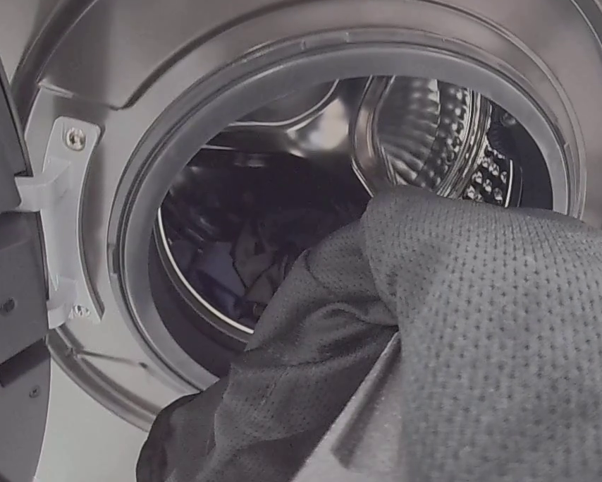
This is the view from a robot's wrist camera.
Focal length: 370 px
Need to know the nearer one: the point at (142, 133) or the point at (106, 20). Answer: the point at (106, 20)
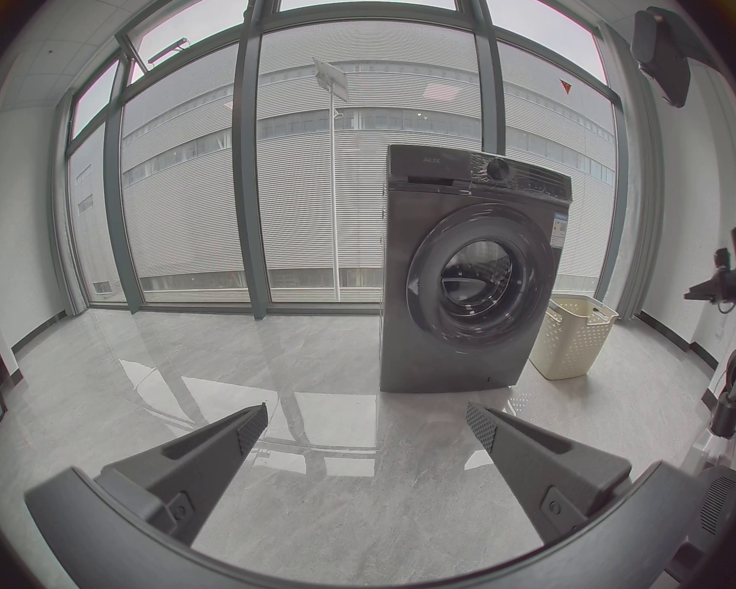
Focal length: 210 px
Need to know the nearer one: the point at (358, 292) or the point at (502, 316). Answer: the point at (502, 316)
